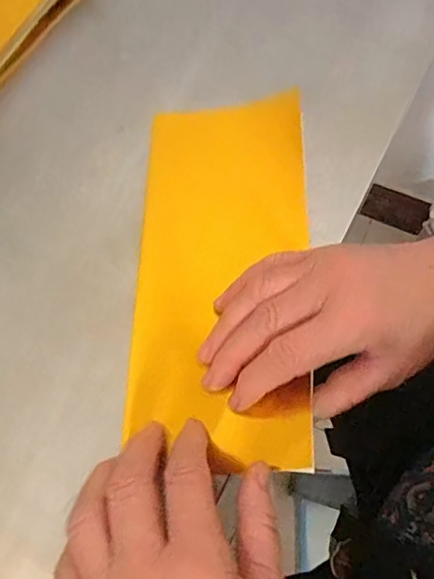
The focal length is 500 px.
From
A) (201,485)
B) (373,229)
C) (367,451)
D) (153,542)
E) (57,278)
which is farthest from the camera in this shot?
(373,229)

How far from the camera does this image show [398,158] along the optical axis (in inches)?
39.93

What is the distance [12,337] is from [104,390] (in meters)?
0.069

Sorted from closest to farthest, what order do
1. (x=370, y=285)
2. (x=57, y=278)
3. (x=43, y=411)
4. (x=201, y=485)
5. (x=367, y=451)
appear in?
(x=201, y=485) < (x=370, y=285) < (x=43, y=411) < (x=57, y=278) < (x=367, y=451)

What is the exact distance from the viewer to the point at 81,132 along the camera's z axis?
0.369 meters

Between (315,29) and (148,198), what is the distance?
20.0 cm

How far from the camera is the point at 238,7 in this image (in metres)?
0.414

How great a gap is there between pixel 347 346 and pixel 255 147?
0.161 m

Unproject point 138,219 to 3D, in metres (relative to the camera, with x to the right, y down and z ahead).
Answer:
(-0.053, -0.046, 0.333)

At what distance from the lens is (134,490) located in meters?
0.222

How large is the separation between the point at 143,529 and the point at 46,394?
114 mm

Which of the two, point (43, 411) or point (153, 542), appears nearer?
point (153, 542)

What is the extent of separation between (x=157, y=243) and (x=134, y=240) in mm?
15

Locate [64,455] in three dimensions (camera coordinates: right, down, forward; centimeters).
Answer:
(-8.5, 9.2, 27.4)

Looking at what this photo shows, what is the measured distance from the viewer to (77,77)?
388 mm

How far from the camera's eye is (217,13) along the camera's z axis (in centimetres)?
41.6

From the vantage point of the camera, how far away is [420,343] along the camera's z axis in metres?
0.254

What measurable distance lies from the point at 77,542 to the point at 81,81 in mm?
323

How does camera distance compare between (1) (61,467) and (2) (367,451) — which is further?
(2) (367,451)

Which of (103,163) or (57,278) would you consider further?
(103,163)

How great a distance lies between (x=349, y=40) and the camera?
39.1 centimetres

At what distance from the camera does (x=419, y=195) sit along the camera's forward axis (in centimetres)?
105.2

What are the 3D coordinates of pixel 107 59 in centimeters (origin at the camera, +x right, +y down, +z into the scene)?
(-8.7, -18.3, 40.1)
